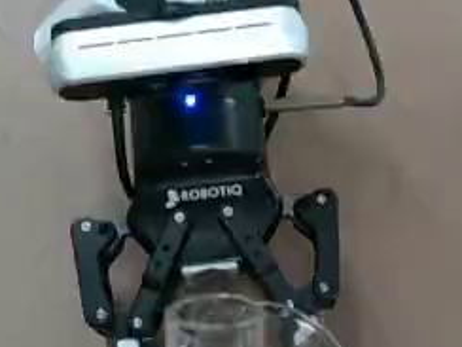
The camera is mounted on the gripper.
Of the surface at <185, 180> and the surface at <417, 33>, the surface at <417, 33> is lower.
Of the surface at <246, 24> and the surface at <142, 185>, the surface at <246, 24> is higher.
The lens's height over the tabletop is 354 millimetres.
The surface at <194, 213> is 68 millimetres above the tabletop.
